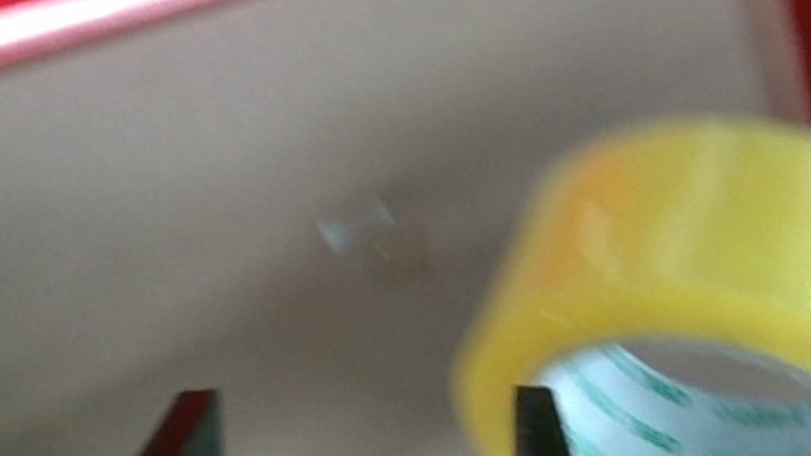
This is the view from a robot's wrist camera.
fingertips to the yellow roll	right: 3.8 inches, up: 0.9 inches, forward: 2.0 inches
